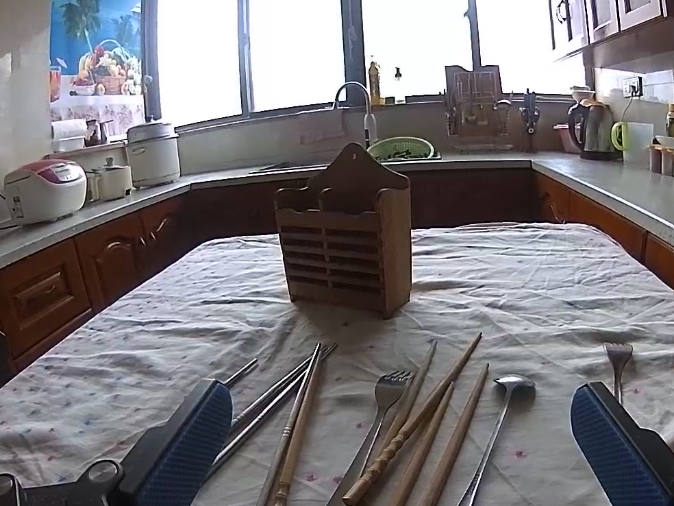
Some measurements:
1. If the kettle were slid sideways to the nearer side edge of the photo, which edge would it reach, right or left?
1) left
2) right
2
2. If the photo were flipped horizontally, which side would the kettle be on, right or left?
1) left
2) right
1
